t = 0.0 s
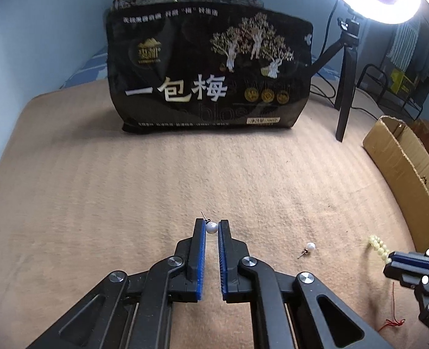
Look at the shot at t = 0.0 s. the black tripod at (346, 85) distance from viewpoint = 0.214 metres
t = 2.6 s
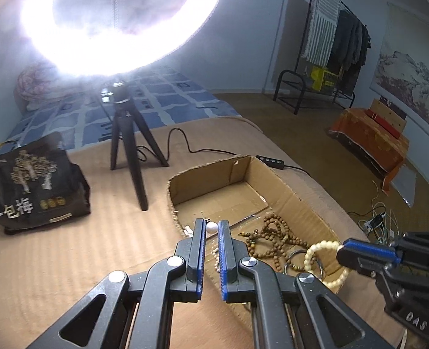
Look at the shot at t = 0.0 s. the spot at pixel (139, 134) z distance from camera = 0.210 metres
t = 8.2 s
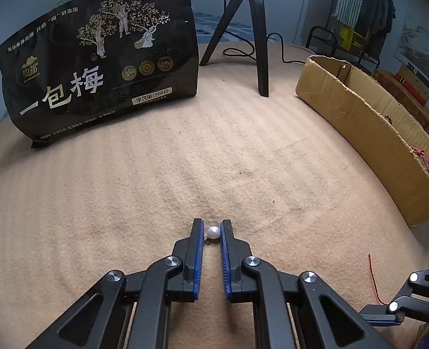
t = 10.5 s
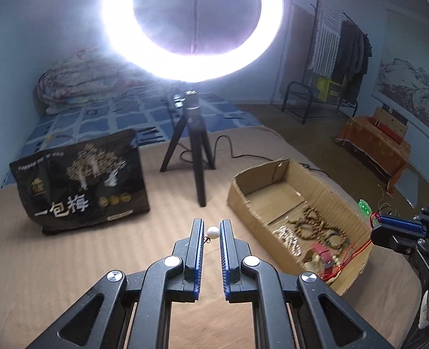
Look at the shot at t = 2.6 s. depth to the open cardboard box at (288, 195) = 0.285 metres
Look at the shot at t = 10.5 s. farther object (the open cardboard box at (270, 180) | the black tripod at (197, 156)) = the open cardboard box
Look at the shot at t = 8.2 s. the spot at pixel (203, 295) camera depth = 0.096 metres
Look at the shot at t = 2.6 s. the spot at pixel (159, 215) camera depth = 0.289 metres
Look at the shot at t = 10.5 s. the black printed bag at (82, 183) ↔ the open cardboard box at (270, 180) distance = 0.361 metres
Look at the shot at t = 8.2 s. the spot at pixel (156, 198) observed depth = 0.133 metres
